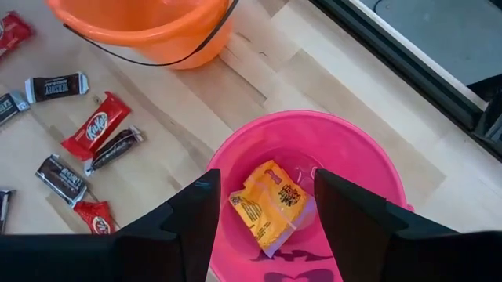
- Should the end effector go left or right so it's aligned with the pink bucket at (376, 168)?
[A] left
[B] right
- B
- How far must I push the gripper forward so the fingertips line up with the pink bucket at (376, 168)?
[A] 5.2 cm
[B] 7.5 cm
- B
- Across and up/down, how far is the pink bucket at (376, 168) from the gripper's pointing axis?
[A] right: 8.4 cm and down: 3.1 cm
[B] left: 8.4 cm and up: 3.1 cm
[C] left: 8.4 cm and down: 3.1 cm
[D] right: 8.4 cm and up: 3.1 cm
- A
